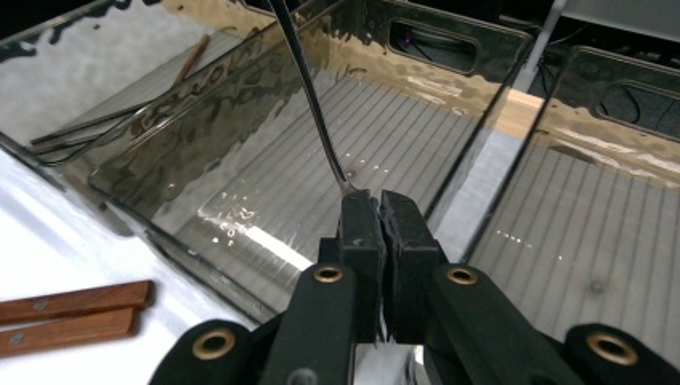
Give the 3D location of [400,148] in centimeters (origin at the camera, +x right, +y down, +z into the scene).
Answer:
(4.9, -3.6, 28.5)

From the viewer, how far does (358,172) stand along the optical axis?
27.0cm

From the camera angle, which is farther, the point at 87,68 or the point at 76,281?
the point at 87,68

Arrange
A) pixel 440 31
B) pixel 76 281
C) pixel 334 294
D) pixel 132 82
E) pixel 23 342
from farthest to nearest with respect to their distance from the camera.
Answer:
pixel 132 82, pixel 440 31, pixel 76 281, pixel 23 342, pixel 334 294

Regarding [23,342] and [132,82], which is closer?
[23,342]

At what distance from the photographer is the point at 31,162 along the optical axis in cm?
18.7

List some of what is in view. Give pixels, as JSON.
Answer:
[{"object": "thin steel utensil", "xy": [310, 89]}]

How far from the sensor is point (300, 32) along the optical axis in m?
0.264

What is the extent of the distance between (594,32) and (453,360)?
1.716m

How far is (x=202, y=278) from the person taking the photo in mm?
183

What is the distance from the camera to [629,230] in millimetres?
234

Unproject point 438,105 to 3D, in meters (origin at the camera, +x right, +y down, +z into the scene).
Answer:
(0.090, -0.079, 0.317)

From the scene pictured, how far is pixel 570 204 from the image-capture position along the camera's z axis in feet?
0.814

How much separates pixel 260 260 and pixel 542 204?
20.1cm

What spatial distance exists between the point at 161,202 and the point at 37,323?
0.310 ft

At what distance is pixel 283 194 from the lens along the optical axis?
0.258 m

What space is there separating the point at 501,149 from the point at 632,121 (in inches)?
3.79

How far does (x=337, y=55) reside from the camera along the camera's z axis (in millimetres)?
323
